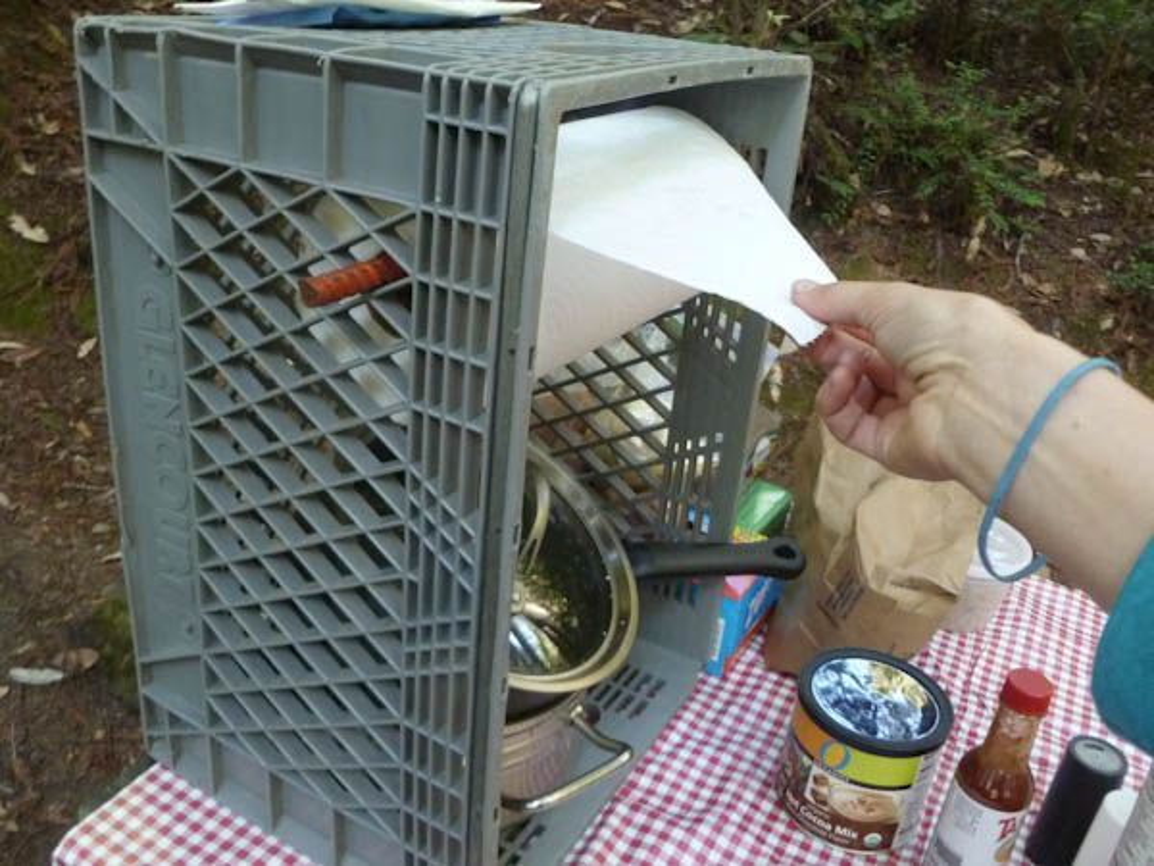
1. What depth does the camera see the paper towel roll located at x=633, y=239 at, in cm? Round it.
roughly 83 cm
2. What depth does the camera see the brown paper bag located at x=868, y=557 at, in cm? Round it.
roughly 109 cm
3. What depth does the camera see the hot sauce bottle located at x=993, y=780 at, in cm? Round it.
roughly 95 cm
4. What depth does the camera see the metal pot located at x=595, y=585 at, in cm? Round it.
roughly 105 cm
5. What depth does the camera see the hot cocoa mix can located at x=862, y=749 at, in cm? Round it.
roughly 96 cm
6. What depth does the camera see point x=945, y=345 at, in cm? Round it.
roughly 91 cm
